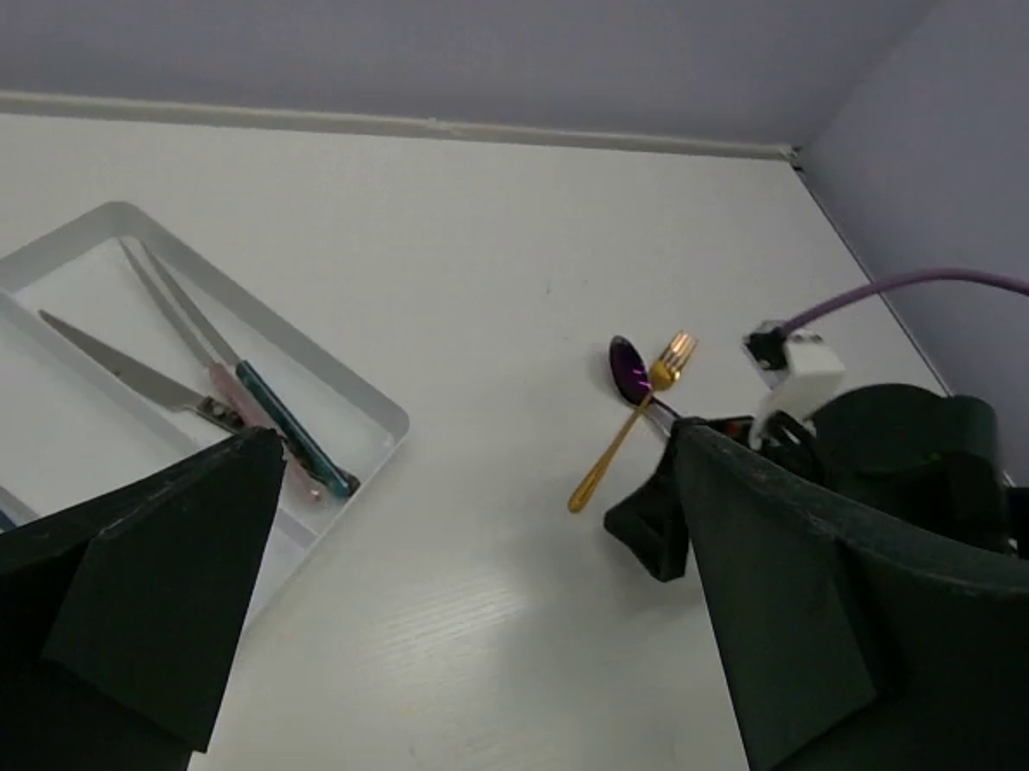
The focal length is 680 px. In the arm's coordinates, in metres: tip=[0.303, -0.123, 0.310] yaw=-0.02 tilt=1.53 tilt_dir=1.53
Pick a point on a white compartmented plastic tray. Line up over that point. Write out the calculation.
White compartmented plastic tray: at (369, 408)
Where the gripper would land: (313, 697)
Gap right in the image: about 0.008 m
Gap up in the image: about 0.184 m
Image right, in the arm's axes = (cos(yaw), sin(yaw)) = (cos(-0.02), sin(-0.02)) = (1.000, -0.020)
Image up, in the arm's axes = (-sin(yaw), cos(yaw)) = (0.020, 1.000)
Move = gap right * image right + gap up * image up = 0.008 * (1.000, -0.020) + 0.184 * (0.020, 1.000) = (0.012, 0.184) m
Goal = tip + move = (0.303, -0.123) + (0.012, 0.184) = (0.315, 0.061) m
Length of the move = sqrt(0.012^2 + 0.184^2) = 0.184 m
Lined up before moving (within 0.02 m)? 0.184 >= 0.02, so no
